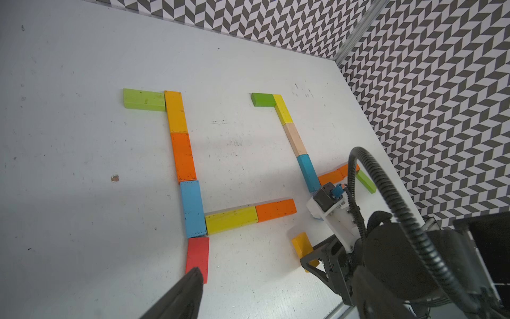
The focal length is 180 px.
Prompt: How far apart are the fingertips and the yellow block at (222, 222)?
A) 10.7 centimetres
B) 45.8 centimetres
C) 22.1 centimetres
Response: C)

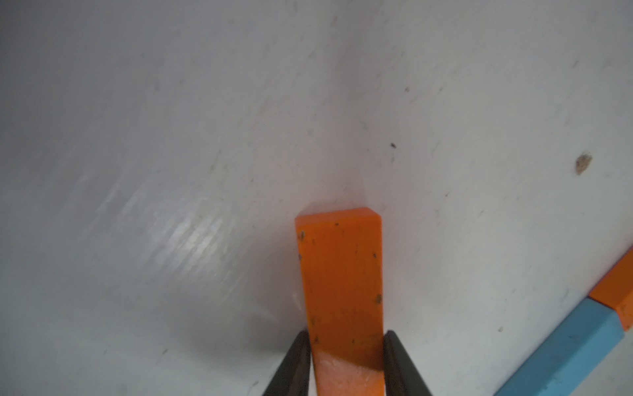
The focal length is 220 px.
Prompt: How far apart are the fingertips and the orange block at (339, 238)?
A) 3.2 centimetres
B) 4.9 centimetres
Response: B)

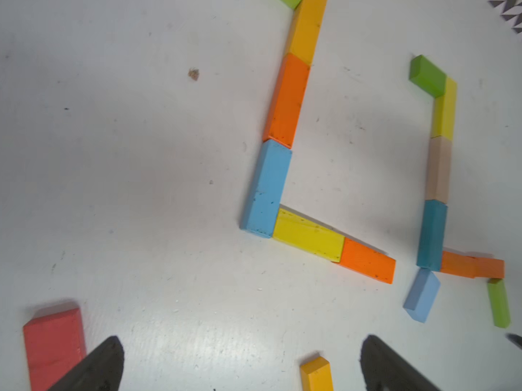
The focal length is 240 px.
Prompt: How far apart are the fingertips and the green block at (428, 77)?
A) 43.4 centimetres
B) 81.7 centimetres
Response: A)

